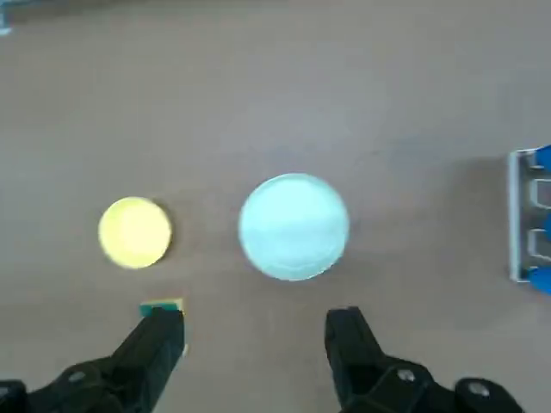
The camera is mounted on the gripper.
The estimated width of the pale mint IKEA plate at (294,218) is 18.8 cm.
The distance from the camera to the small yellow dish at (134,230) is 59.5 cm.
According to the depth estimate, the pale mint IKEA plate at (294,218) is 58.4 cm from the camera.
